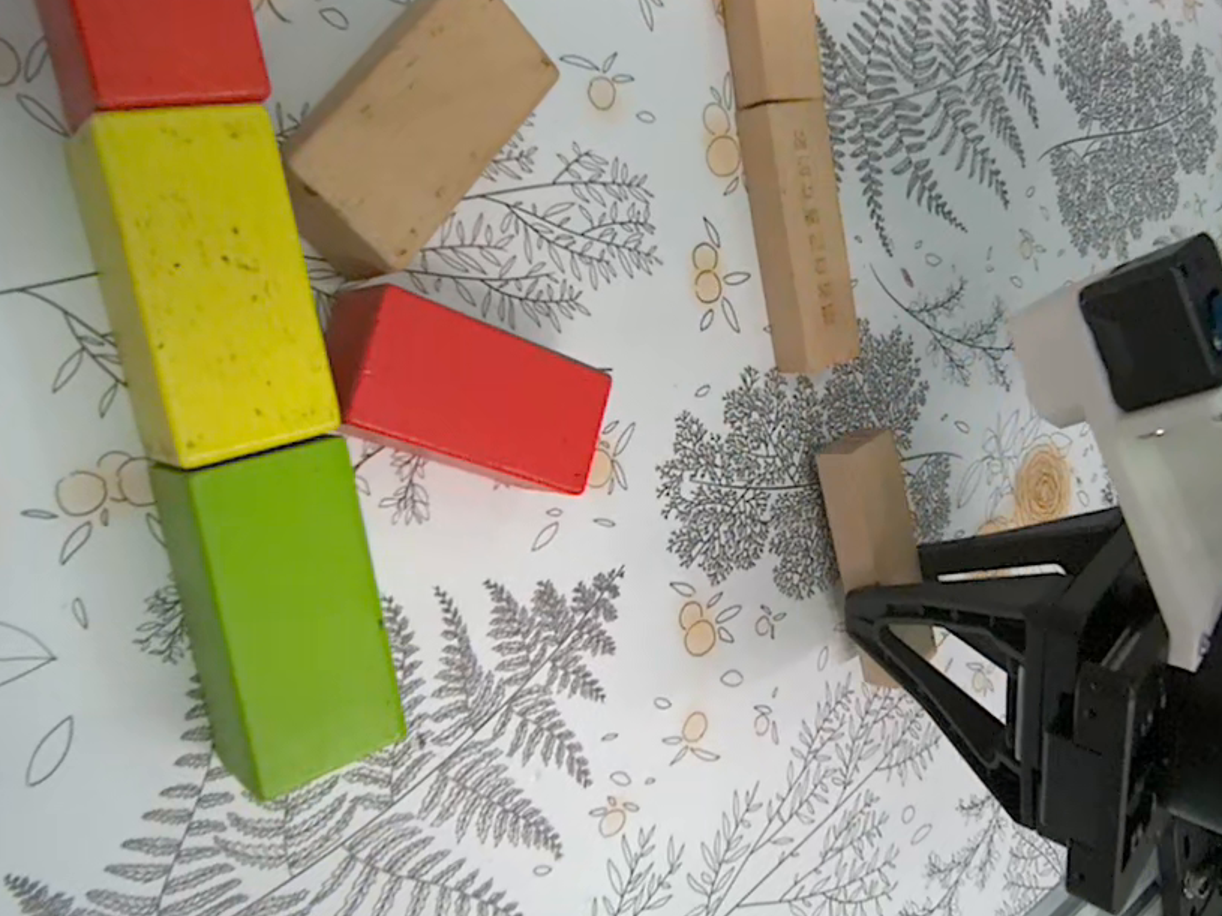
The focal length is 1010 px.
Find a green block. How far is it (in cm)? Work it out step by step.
Location: (263, 526)
Endpoints: (248, 457), (315, 779)
Apparent size = √((315 - 248)² + (779 - 457)²) = 329 px
Real size ≈ 6.0 cm
Distance from the camera = focal length × real size / apparent size = 1010 × 6.0 / 329 = 18.4 cm
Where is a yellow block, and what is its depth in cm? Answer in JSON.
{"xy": [183, 189], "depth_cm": 18.0}
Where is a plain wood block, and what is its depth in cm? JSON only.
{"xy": [453, 77], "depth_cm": 21.3}
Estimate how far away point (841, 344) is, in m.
0.313
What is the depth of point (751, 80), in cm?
29.5
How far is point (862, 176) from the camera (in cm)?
33.9
